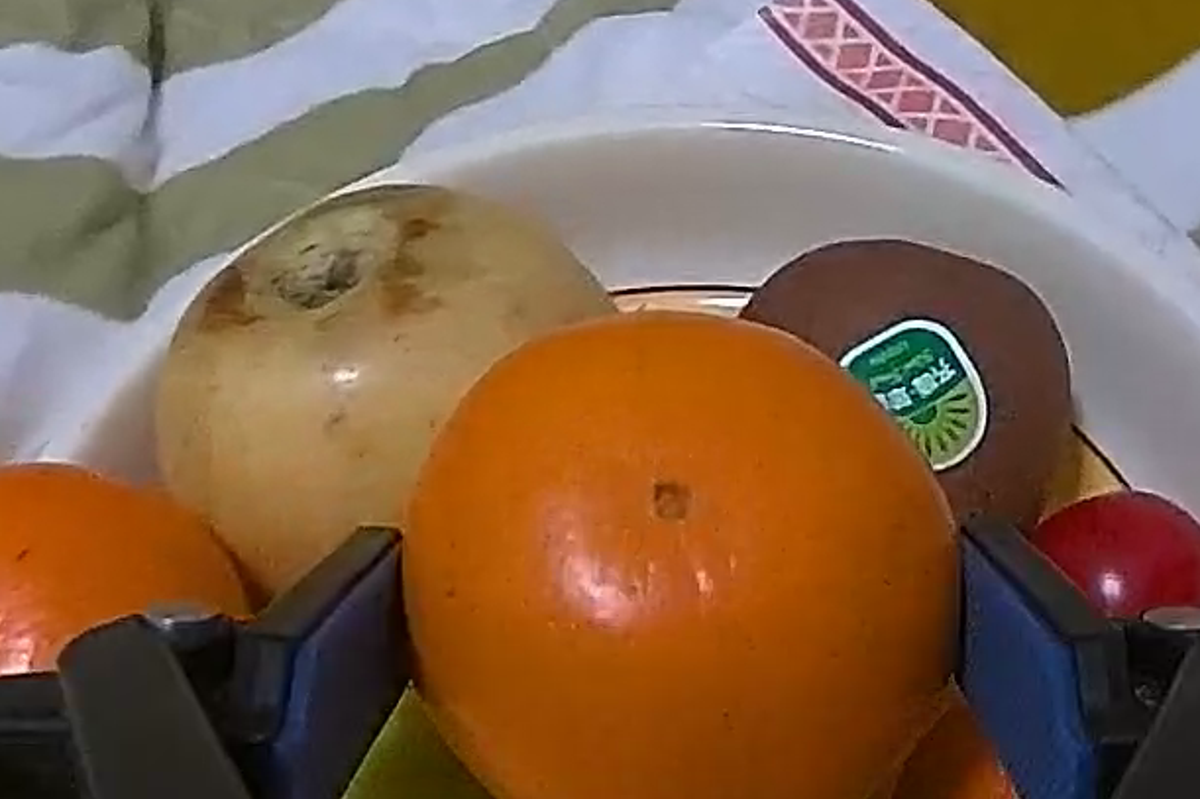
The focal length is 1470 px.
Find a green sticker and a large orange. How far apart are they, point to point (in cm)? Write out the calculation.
Green sticker: pixel (918, 348), depth: about 19.8 cm
Large orange: pixel (682, 584), depth: about 12.6 cm
Offset across the image: about 3.5 cm
Depth offset = 19.8 - 12.6 = 7.2 cm
Straight-line distance = sqrt(offset across the image^2 + depth offset^2) = sqrt(3.5^2 + 7.2^2) = 8.0 cm
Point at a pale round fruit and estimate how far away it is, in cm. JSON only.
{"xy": [368, 368], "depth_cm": 18.4}
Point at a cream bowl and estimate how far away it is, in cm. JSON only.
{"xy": [1193, 309], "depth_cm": 21.5}
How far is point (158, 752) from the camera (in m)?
0.085
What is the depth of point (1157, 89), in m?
0.435
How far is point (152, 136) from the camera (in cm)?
60.3
